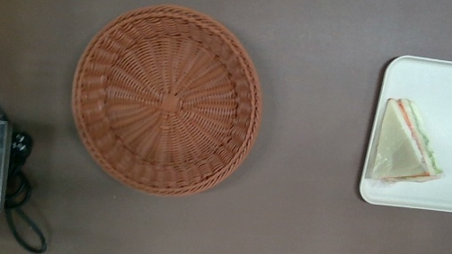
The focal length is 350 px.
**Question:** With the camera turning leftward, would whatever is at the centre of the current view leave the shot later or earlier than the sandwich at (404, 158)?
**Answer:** Later.

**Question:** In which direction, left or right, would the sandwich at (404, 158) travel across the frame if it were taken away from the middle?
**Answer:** Right.

